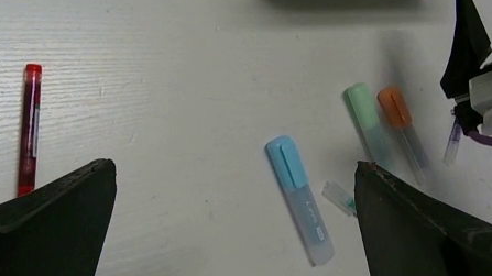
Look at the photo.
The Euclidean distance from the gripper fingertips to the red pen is 7.2 inches.
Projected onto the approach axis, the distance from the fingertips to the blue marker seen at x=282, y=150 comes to 5.1 inches.
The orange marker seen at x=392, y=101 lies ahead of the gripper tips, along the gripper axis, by 9.0 inches.
